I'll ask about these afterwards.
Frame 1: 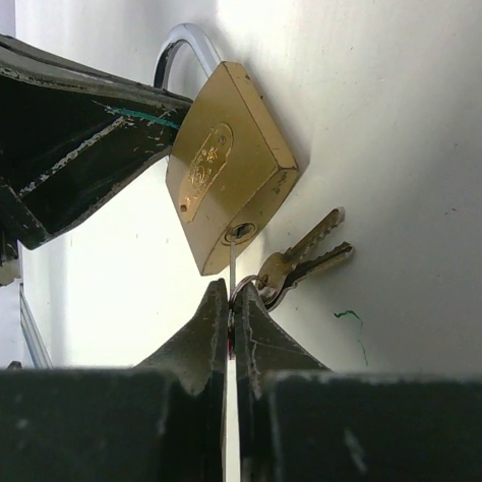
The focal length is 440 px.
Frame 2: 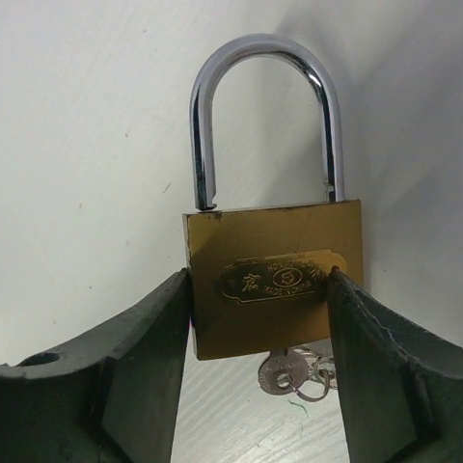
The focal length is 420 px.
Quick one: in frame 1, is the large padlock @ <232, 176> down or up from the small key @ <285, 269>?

Up.

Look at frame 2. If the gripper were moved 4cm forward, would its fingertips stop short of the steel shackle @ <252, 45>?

Yes.

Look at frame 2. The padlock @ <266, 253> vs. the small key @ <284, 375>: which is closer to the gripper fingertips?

The padlock.

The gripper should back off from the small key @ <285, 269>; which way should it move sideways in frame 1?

Left.

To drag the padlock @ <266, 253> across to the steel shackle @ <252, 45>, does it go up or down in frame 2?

Up.

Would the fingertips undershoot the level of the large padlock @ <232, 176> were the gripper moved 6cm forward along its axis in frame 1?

No.

